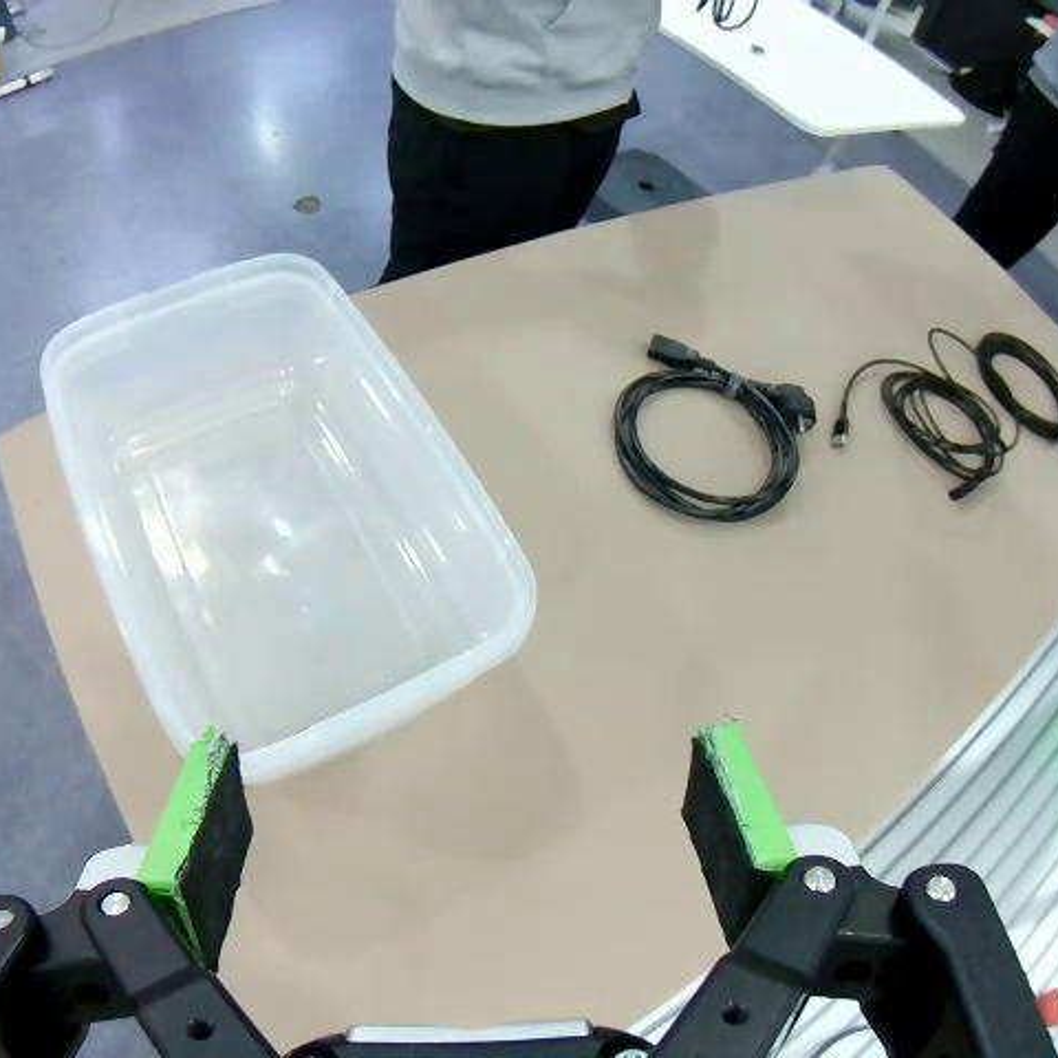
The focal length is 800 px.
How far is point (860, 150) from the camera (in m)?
2.590
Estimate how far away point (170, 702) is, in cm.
36.7
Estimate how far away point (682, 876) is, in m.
0.467
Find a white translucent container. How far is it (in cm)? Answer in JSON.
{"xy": [309, 567], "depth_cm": 53.4}
